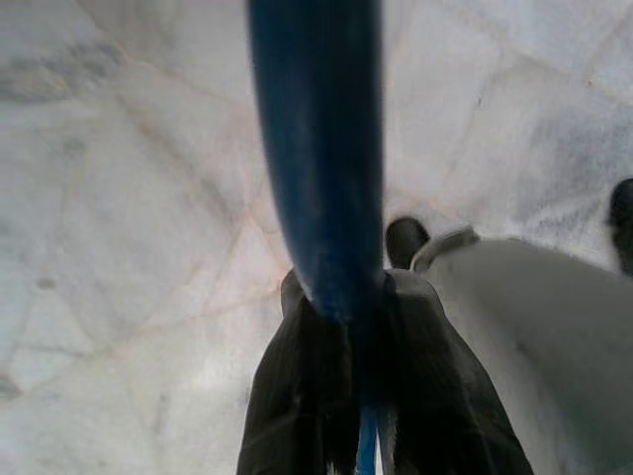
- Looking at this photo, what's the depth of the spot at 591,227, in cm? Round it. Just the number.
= 60
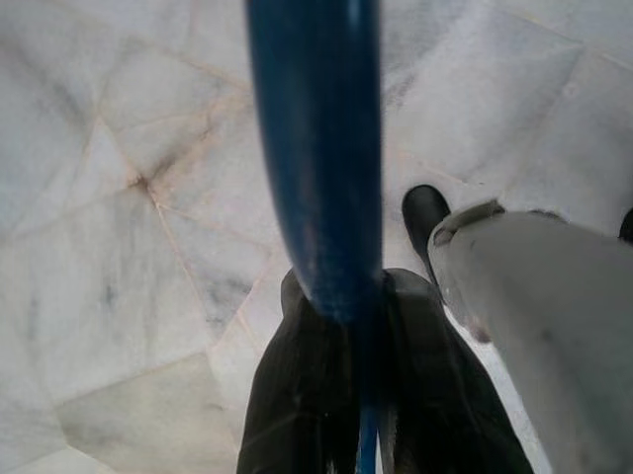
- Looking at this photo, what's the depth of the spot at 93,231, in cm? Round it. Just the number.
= 75
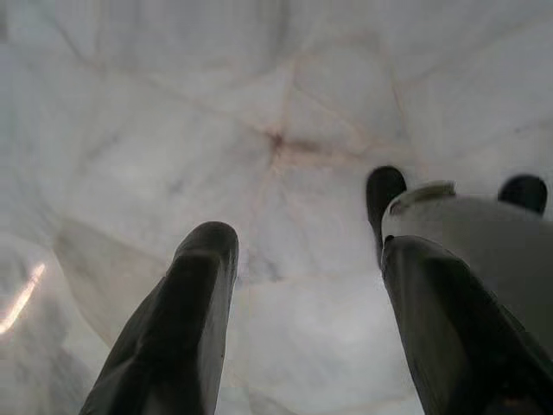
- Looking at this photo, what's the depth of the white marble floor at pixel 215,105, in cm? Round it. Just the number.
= 65
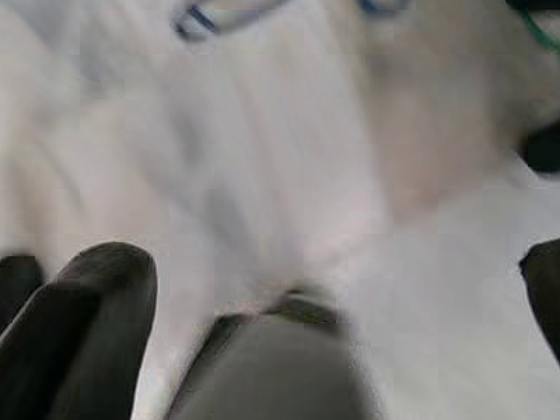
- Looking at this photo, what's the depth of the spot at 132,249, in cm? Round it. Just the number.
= 10
